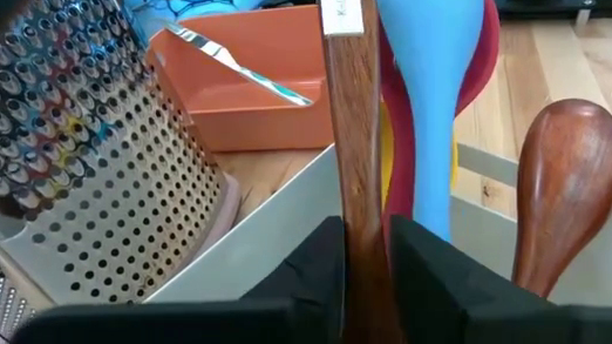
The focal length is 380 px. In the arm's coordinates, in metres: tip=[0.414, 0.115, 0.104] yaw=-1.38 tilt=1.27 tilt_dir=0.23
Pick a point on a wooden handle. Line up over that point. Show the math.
Wooden handle: at (352, 128)
Spot straight below the gripper: (370, 233)
Gap right in the picture ≈ -0.002 m
Gap up in the picture ≈ 0.002 m
Picture right, in the arm's axes = (cos(yaw), sin(yaw)) = (cos(-1.38), sin(-1.38)) = (0.190, -0.982)
Picture up, in the arm's axes = (-sin(yaw), cos(yaw)) = (0.982, 0.190)
Move = gap right × picture right + gap up × picture up = -0.002 × (0.190, -0.982) + 0.002 × (0.982, 0.190) = (0.002, 0.002) m
Target = tip + move = (0.414, 0.115) + (0.002, 0.002) = (0.416, 0.117) m
Length of the move = √(0.002² + 0.002²) = 0.003 m
Lined up before the move (within 0.02 m)? 0.003 < 0.02, so yes
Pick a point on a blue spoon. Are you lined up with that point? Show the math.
Blue spoon: at (434, 81)
Spot straight below the gripper: (370, 233)
Gap right in the picture ≈ 0.026 m
Gap up in the picture ≈ 0.040 m
Picture right, in the arm's axes = (cos(yaw), sin(yaw)) = (cos(-1.38), sin(-1.38)) = (0.190, -0.982)
Picture up, in the arm's axes = (-sin(yaw), cos(yaw)) = (0.982, 0.190)
Move = gap right × picture right + gap up × picture up = 0.026 × (0.190, -0.982) + 0.040 × (0.982, 0.190) = (0.044, -0.018) m
Target = tip + move = (0.414, 0.115) + (0.044, -0.018) = (0.458, 0.097) m
Length of the move = √(0.044² + (-0.018)²) = 0.048 m
Lined up (within 0.02 m)? 0.048 ≥ 0.02, so no
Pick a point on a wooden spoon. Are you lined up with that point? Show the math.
Wooden spoon: at (565, 187)
Spot straight below the gripper: (370, 233)
Gap right in the picture ≈ 0.075 m
Gap up in the picture ≈ 0.032 m
Picture right, in the arm's axes = (cos(yaw), sin(yaw)) = (cos(-1.38), sin(-1.38)) = (0.190, -0.982)
Picture up, in the arm's axes = (-sin(yaw), cos(yaw)) = (0.982, 0.190)
Move = gap right × picture right + gap up × picture up = 0.075 × (0.190, -0.982) + 0.032 × (0.982, 0.190) = (0.046, -0.068) m
Target = tip + move = (0.414, 0.115) + (0.046, -0.068) = (0.460, 0.047) m
Length of the move = √(0.046² + (-0.068)²) = 0.082 m
Lined up (within 0.02 m)? 0.082 ≥ 0.02, so no
